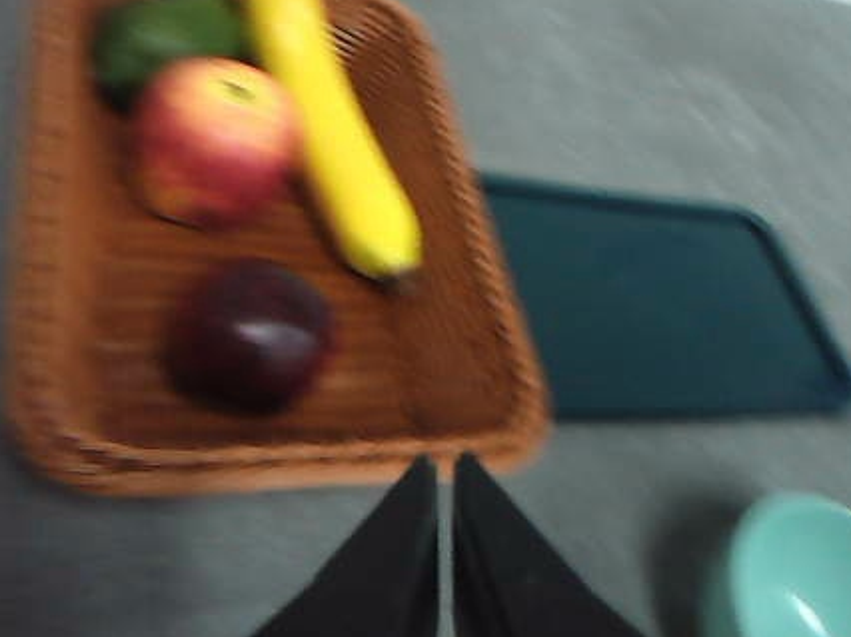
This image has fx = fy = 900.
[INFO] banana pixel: x=322, y=114
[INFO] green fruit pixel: x=162, y=32
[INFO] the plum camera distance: 322 mm
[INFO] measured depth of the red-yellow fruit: 366 mm
